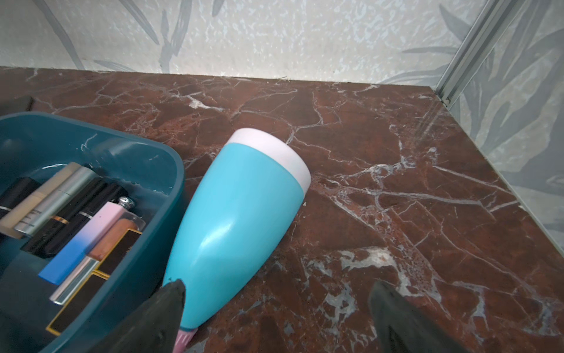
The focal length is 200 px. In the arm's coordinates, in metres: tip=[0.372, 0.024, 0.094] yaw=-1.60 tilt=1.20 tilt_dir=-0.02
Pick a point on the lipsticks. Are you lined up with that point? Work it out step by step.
Lipsticks: at (73, 226)
Where the gripper would land if lowered straight down: (277, 322)
Gap right in the image ≈ -0.190 m
Gap up in the image ≈ 0.064 m
Image right, in the arm's axes = (cos(yaw), sin(yaw)) = (cos(-1.60), sin(-1.60)) = (-0.029, -1.000)
Image up, in the arm's axes = (-sin(yaw), cos(yaw)) = (1.000, -0.029)
Move = gap right × image right + gap up × image up = -0.190 × (-0.029, -1.000) + 0.064 × (1.000, -0.029) = (0.070, 0.188) m
Goal = tip + move = (0.372, 0.024) + (0.070, 0.188) = (0.442, 0.212) m
Distance to move = √(0.070² + 0.188²) = 0.201 m
Lined up (within 0.02 m)? 0.201 ≥ 0.02, so no
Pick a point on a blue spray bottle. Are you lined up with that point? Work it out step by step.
Blue spray bottle: at (241, 211)
Where the gripper would land if lowered straight down: (277, 322)
Gap right in the image ≈ -0.024 m
Gap up in the image ≈ 0.047 m
Image right, in the arm's axes = (cos(yaw), sin(yaw)) = (cos(-1.60), sin(-1.60)) = (-0.029, -1.000)
Image up, in the arm's axes = (-sin(yaw), cos(yaw)) = (1.000, -0.029)
Move = gap right × image right + gap up × image up = -0.024 × (-0.029, -1.000) + 0.047 × (1.000, -0.029) = (0.048, 0.023) m
Goal = tip + move = (0.372, 0.024) + (0.048, 0.023) = (0.420, 0.047) m
Distance to move = √(0.048² + 0.023²) = 0.053 m
Lined up (within 0.02 m)? 0.053 ≥ 0.02, so no
